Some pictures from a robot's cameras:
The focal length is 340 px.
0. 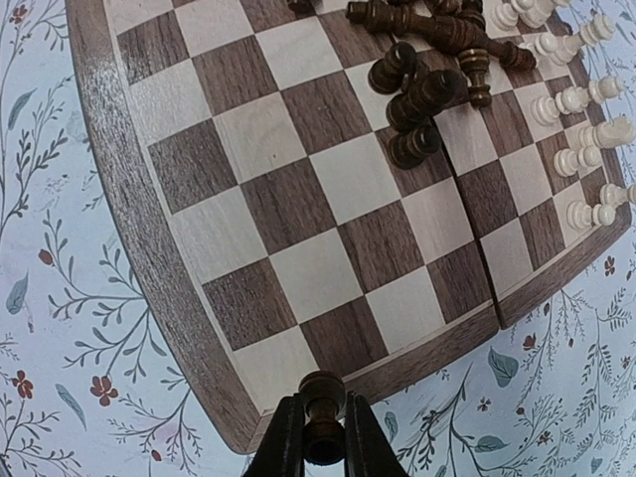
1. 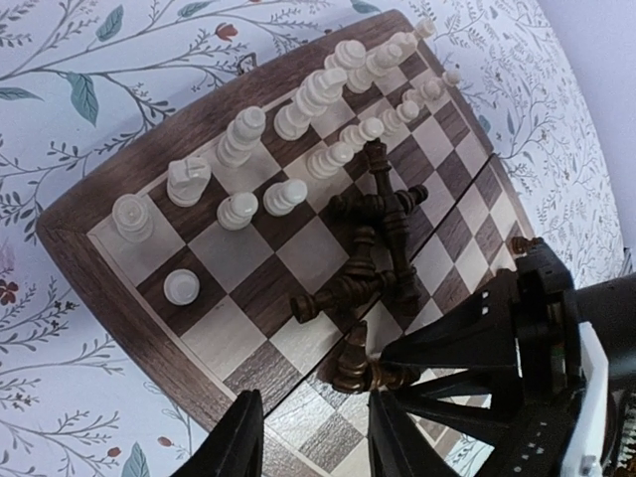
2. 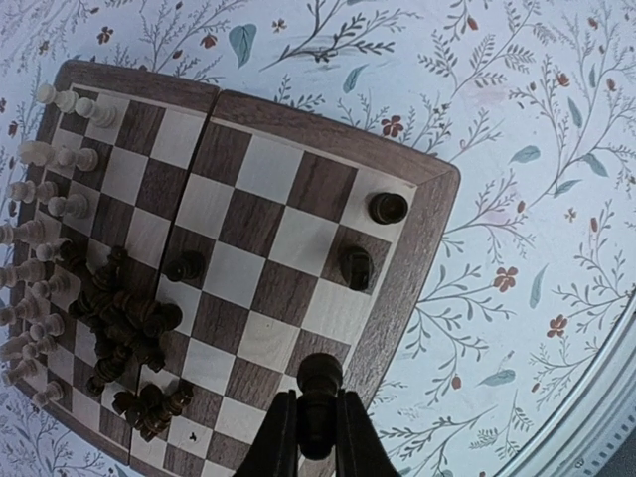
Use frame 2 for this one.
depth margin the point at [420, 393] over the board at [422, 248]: 3.0 cm
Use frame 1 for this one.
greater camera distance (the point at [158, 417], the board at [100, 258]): the point at [158, 417]
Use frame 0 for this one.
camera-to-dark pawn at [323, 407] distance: 8.6 cm
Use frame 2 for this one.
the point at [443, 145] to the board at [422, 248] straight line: 6.9 cm
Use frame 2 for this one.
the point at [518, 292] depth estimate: 19.8 cm
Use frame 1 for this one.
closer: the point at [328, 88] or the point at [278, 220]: the point at [328, 88]
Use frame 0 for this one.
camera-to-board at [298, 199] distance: 13.4 cm
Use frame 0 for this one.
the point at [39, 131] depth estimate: 13.6 cm
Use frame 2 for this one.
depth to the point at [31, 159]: 15.9 cm
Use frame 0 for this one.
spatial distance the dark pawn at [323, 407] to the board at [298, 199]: 7.9 cm
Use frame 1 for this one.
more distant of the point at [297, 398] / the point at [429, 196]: the point at [429, 196]
